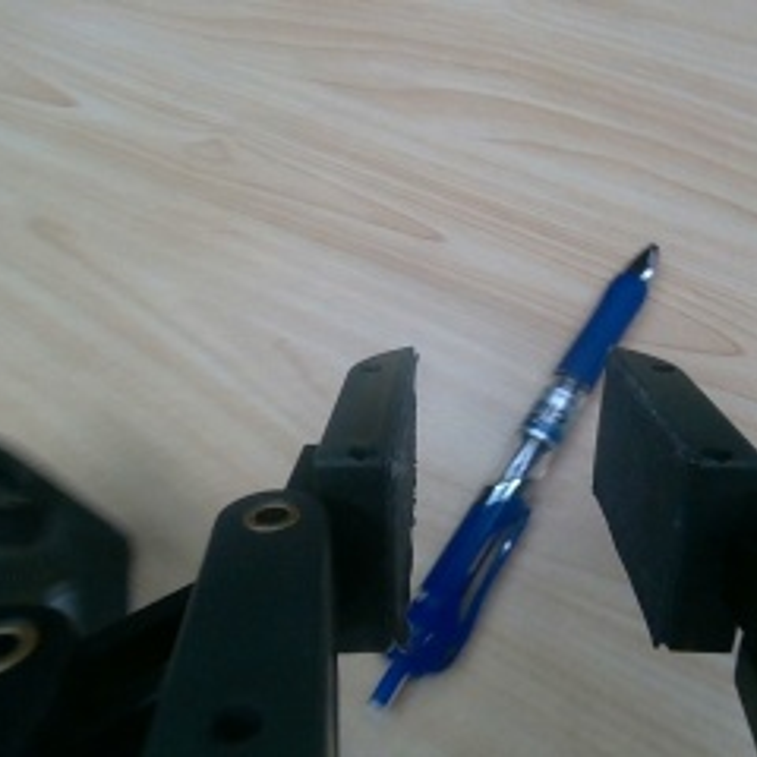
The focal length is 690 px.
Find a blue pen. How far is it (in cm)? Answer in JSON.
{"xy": [452, 591], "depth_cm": 16.2}
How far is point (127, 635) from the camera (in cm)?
6.4
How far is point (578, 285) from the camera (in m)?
0.211
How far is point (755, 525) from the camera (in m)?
0.075
